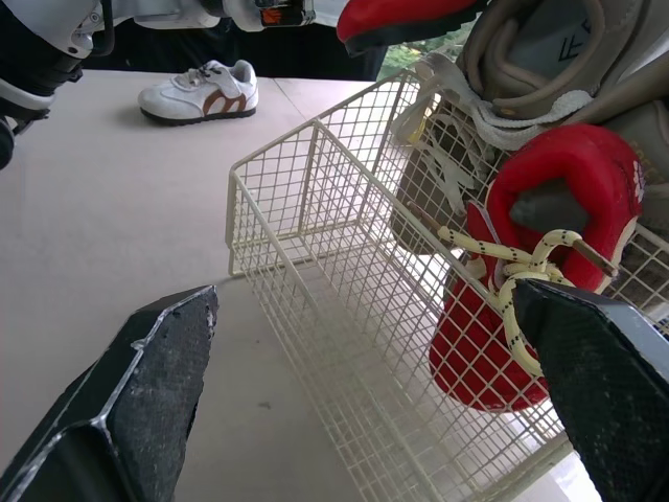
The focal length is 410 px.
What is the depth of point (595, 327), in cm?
7.3
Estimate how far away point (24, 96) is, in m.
0.286
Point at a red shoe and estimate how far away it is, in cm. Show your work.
Position in the image: (370, 23)
Edges: (337, 27), (459, 27)
Span in the image = 459 - 337 = 122 px
Actual span ≈ 7.1 cm
Depth = focal length * actual span / span in the image = 410 * 7.1 / 122 = 23.9 cm
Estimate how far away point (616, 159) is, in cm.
15.4
